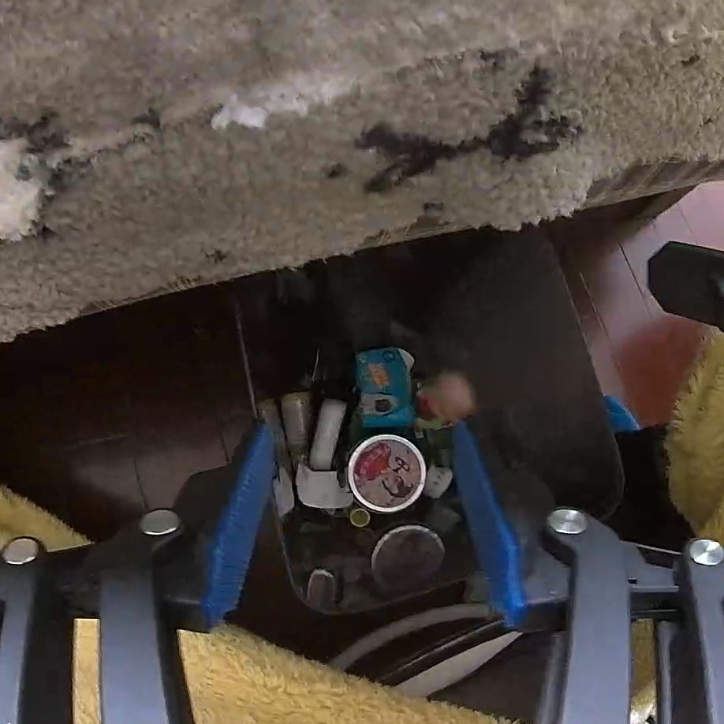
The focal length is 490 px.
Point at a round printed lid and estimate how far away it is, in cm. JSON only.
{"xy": [386, 472], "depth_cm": 38.6}
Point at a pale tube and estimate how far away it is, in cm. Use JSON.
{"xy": [329, 431], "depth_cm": 39.0}
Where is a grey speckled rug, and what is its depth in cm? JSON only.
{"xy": [248, 61], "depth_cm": 10.7}
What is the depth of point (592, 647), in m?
0.047
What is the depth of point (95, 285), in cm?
16.1
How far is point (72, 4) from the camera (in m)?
0.073
